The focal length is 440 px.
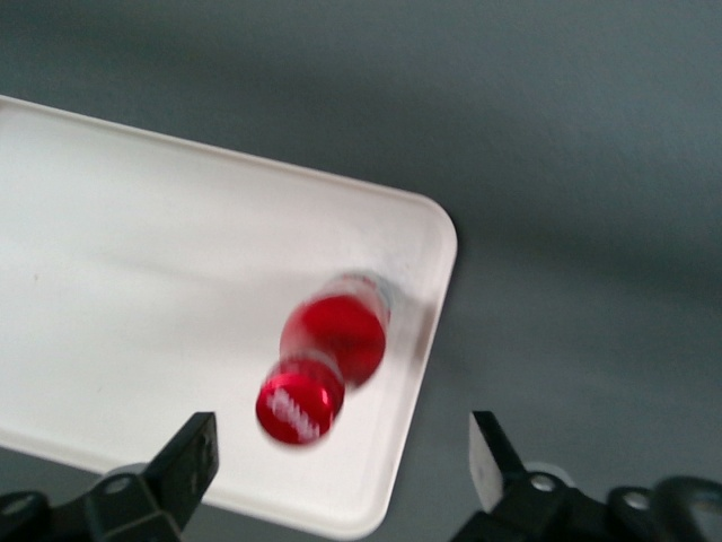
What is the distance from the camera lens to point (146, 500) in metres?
0.091

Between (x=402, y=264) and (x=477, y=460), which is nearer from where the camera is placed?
(x=477, y=460)

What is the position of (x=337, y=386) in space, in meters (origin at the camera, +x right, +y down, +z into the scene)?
(-0.010, 0.040, 0.151)

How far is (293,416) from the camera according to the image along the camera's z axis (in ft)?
0.482

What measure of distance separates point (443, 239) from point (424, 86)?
109mm

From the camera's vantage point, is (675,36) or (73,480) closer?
(675,36)

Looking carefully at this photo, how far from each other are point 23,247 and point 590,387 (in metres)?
0.446

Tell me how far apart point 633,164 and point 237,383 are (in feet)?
1.089

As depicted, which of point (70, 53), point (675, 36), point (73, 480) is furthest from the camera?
point (73, 480)

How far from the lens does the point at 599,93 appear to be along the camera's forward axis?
300 millimetres

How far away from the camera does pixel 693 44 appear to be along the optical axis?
0.294 metres

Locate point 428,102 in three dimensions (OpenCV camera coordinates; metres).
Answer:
(0.044, -0.120, 0.306)

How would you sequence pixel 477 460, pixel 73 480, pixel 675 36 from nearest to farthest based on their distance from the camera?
1. pixel 477 460
2. pixel 675 36
3. pixel 73 480

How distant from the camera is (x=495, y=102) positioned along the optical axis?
0.304 m

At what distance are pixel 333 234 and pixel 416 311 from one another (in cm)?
8.3

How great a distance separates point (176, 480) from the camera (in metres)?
0.110

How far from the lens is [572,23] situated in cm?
29.6

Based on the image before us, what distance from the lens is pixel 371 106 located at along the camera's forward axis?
30.9 cm

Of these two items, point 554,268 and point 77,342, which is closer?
point 554,268

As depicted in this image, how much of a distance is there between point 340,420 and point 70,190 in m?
0.270

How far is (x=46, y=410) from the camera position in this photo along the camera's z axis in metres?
0.347

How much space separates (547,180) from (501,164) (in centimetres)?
3.5

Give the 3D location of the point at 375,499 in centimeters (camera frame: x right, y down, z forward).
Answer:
(0.7, 18.0, 34.0)
